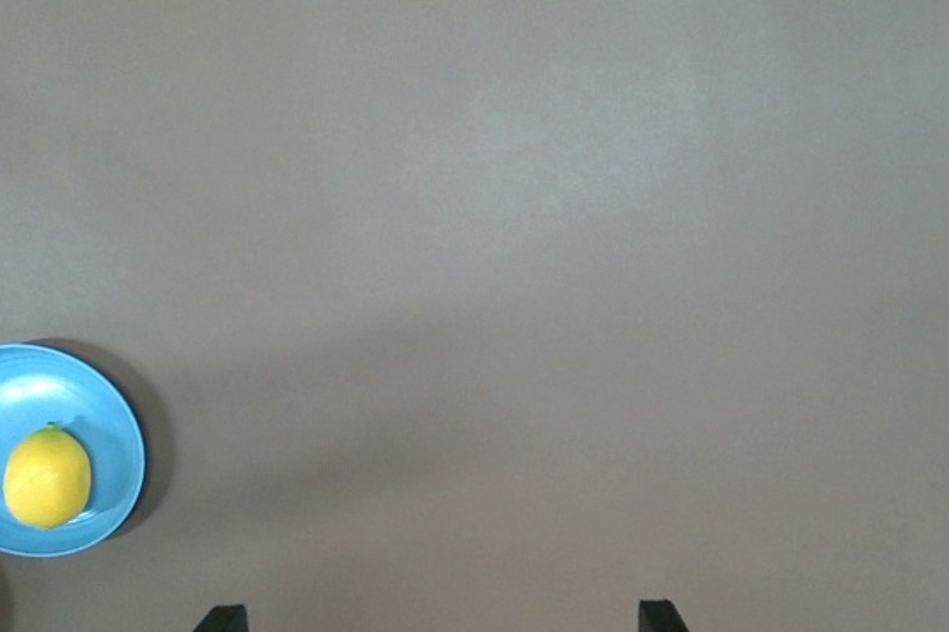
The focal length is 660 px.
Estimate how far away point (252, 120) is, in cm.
56.1
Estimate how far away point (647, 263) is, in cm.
59.7
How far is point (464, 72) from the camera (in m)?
0.560
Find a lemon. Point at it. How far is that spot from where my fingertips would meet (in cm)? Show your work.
Where the fingertips would meet: at (446, 612), depth ≈ 16.4 cm
Lemon: at (47, 477), depth ≈ 55.0 cm
Ahead = object depth − fingertip depth = 55.0 − 16.4 = 38.6 cm
Right of the fingertips ≈ -36.1 cm
Down from the fingertips ≈ 2.9 cm
Straight-line distance = √(ahead² + right² + down²) = √(38.6² + (-36.1)² + 2.9²) = 52.9 cm
